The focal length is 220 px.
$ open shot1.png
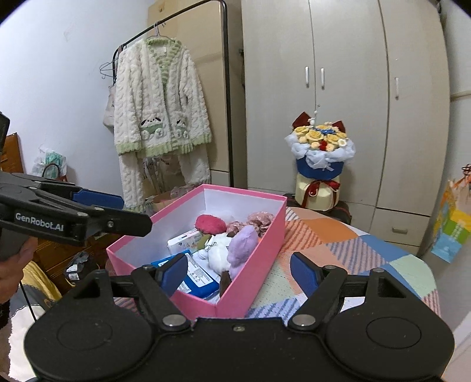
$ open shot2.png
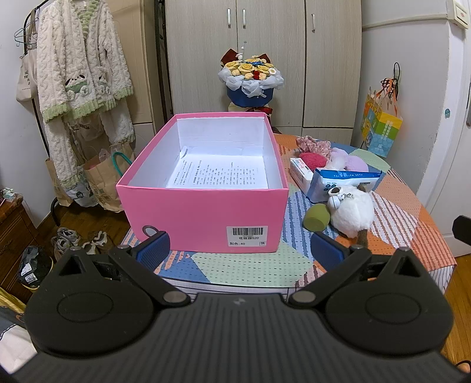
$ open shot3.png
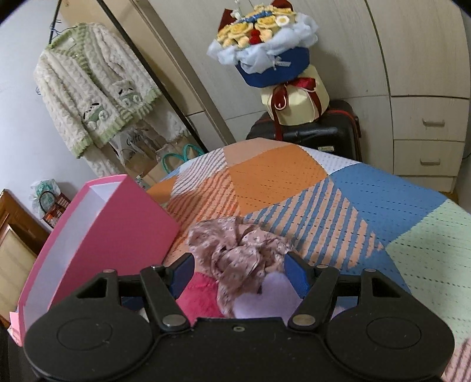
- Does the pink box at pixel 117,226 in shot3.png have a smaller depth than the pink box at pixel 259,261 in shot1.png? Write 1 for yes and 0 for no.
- 1
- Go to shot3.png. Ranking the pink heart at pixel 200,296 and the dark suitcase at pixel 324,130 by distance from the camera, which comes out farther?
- The dark suitcase.
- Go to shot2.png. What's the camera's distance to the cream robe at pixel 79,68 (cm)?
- 67.5 centimeters.
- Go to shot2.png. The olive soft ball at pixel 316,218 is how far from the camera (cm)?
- 30.5 centimeters.
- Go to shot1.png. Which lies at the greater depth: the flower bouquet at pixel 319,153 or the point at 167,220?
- The flower bouquet at pixel 319,153.
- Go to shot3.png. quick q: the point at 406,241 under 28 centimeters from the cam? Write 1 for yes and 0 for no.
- 1
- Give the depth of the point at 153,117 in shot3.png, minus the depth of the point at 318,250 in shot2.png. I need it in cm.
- 91.9 centimeters.
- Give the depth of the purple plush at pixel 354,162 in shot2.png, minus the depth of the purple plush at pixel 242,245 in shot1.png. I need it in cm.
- 12.4 centimeters.
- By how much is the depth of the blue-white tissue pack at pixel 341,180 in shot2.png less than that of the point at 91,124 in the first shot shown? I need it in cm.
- 85.6 centimeters.
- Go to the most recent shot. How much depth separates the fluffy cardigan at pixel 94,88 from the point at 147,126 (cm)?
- 53.2 centimeters.
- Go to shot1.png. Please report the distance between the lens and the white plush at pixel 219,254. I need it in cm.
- 35.6 centimeters.
